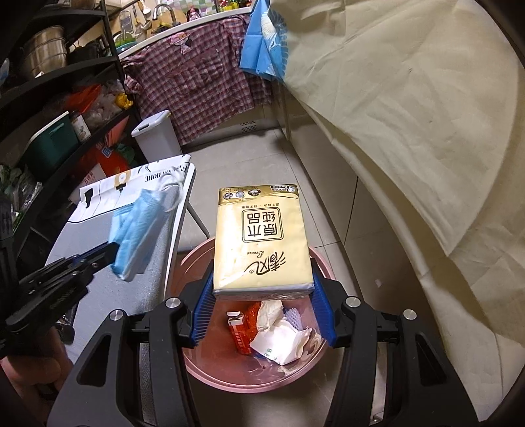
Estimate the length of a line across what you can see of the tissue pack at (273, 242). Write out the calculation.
Real span ~ 5.0 cm
Edges: (215, 244), (306, 241)
Span in the image = sqrt((306 - 215)**2 + (244 - 241)**2) = 91 px
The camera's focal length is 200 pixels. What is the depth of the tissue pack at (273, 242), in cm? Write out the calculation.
Distance from the camera = focal length * real span / span in the image = 200 * 5.0 / 91 = 11.0 cm
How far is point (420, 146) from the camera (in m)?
0.093
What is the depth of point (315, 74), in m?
0.230
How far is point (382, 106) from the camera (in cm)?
12.3
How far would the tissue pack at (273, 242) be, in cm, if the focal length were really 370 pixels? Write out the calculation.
Distance from the camera = focal length * real span / span in the image = 370 * 5.0 / 91 = 20.3 cm
